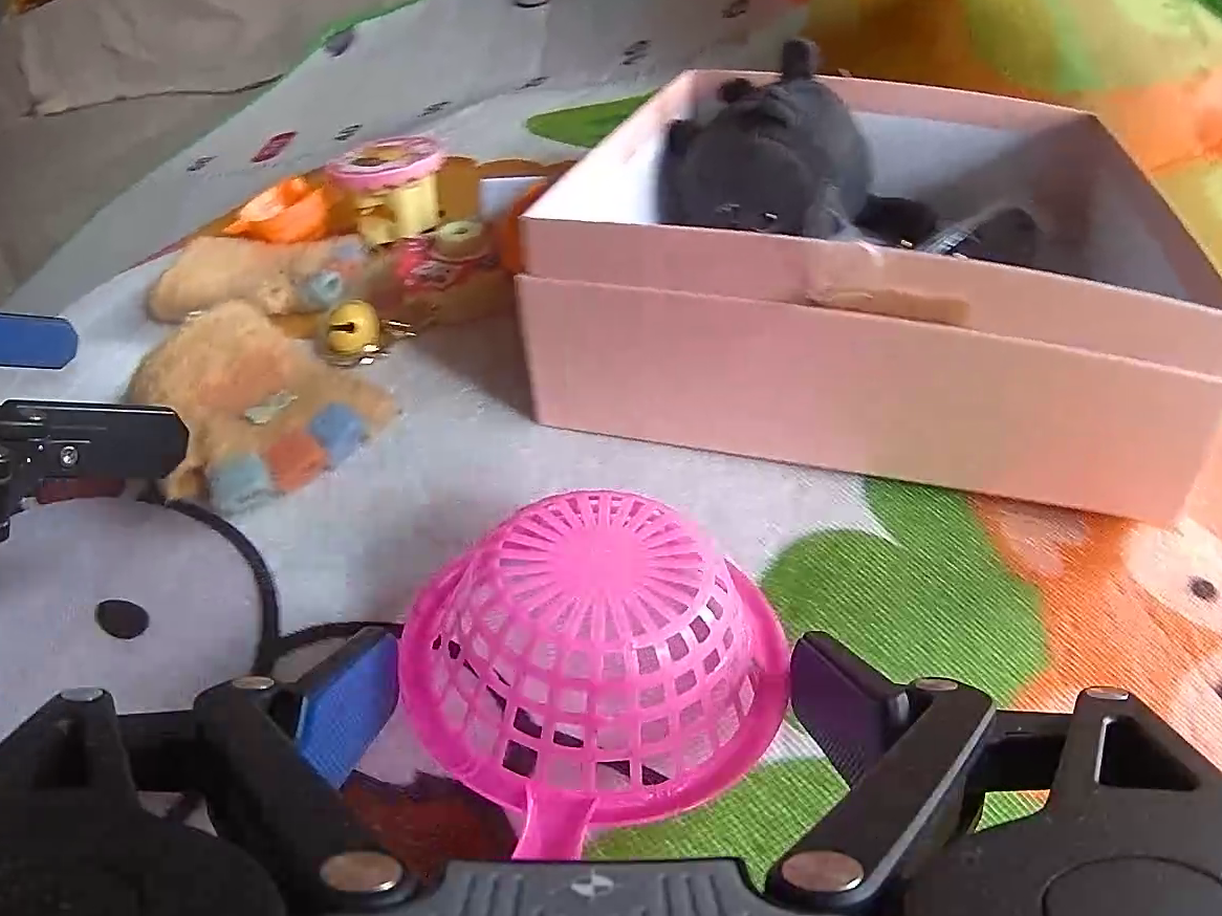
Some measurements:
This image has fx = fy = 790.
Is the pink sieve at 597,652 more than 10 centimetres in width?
No.
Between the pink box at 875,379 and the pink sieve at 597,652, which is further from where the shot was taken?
The pink box.
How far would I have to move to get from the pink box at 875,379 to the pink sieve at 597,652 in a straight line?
11.2 centimetres.
